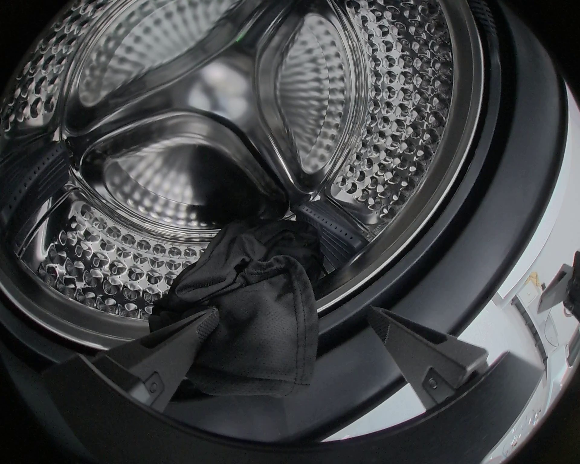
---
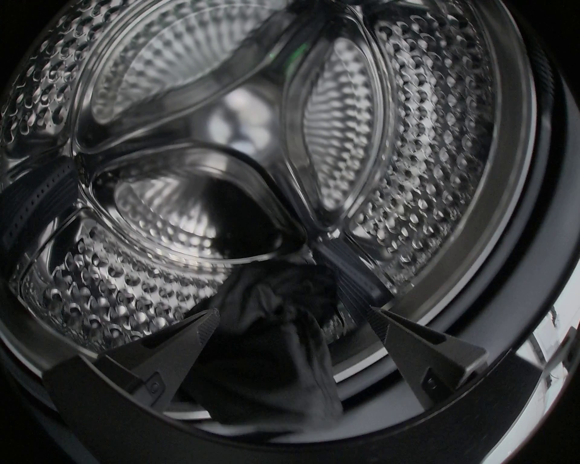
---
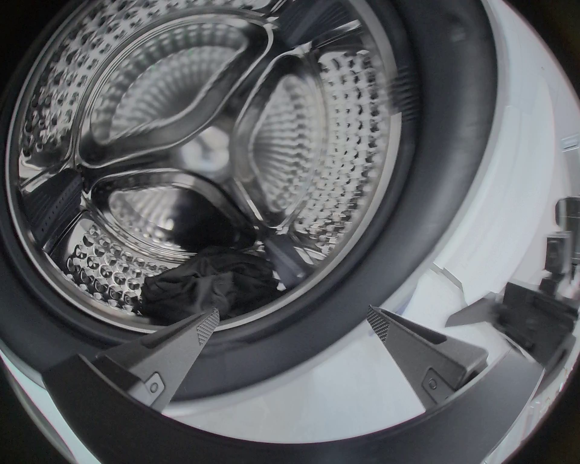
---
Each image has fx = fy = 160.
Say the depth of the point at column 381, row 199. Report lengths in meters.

0.140

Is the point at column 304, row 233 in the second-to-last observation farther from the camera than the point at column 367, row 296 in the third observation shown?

yep

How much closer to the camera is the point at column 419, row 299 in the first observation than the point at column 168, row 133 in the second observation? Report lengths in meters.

0.041

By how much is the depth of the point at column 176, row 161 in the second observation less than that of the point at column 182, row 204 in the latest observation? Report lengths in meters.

0.103

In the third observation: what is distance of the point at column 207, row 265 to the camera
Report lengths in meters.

0.218

